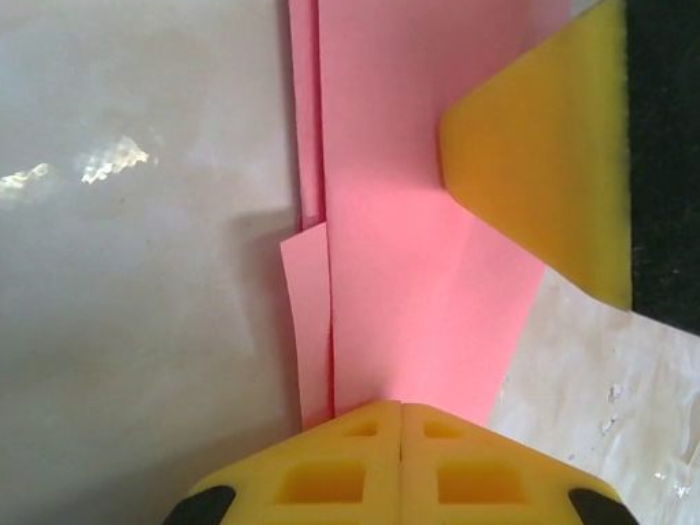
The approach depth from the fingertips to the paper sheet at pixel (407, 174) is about 25 mm.
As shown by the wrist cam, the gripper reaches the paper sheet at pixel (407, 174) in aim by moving up.
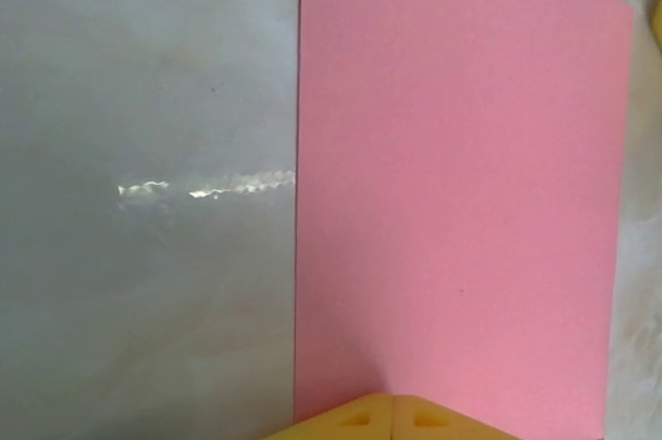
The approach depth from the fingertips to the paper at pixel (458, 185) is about 15 mm.
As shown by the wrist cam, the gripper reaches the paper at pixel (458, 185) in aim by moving up.
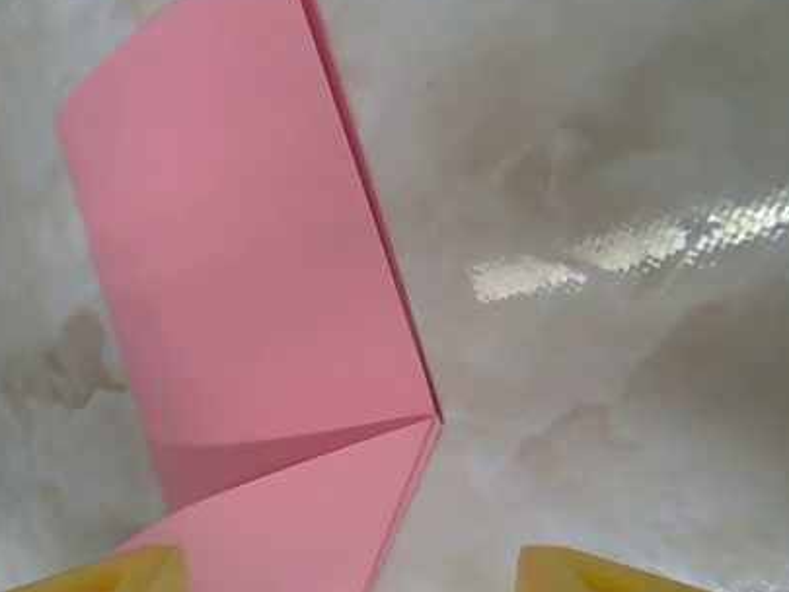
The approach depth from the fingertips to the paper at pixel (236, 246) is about 88 mm.
